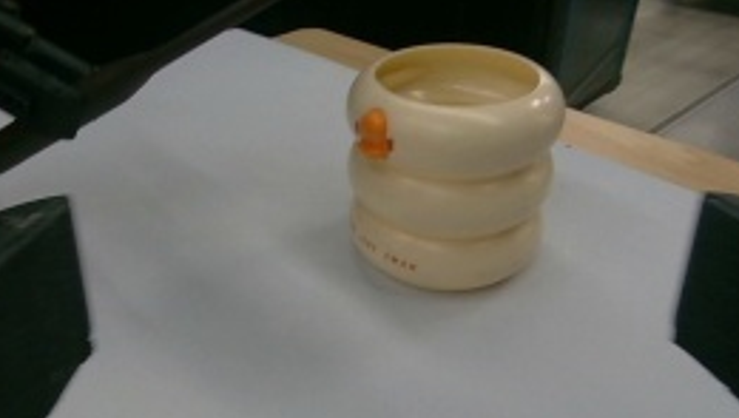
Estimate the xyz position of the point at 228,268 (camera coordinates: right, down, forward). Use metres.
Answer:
(-0.077, 0.033, 0.333)

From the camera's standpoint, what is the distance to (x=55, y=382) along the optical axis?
8.1 cm

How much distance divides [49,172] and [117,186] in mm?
57

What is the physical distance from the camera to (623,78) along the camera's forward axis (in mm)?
2376

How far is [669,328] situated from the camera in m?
0.297

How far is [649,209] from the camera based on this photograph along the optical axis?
0.383 meters

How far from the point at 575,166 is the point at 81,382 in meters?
0.331

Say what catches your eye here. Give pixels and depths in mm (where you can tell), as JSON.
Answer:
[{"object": "cup", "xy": [453, 174], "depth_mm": 274}, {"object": "comb", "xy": [245, 7]}]

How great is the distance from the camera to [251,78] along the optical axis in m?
0.560

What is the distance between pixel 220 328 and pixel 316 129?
22.0 cm

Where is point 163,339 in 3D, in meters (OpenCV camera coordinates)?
(-0.099, 0.063, 0.287)

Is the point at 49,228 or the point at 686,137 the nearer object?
the point at 49,228

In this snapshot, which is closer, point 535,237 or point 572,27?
point 535,237

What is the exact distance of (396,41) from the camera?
159.0cm

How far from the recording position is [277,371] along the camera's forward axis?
0.271 m

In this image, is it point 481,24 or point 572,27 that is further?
point 572,27

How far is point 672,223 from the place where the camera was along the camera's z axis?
1.212 ft

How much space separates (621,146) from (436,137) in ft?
0.920
